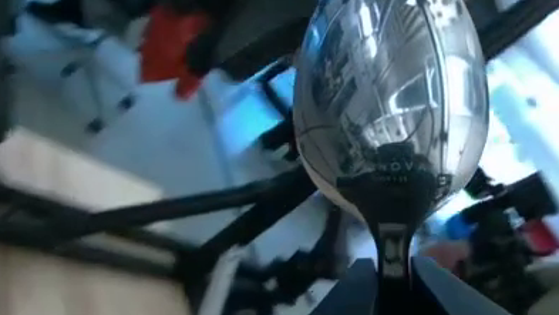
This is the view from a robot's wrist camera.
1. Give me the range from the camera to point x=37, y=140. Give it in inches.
That's 26.9 in.
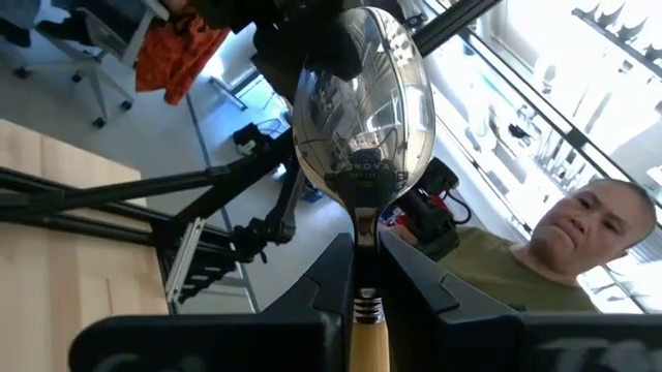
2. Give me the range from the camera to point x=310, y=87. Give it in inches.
That's 4.7 in.
